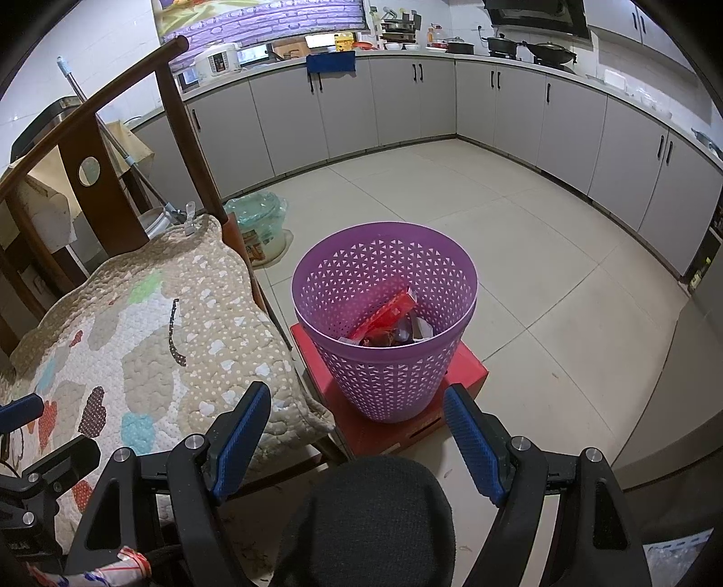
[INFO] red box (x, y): (466, 366)
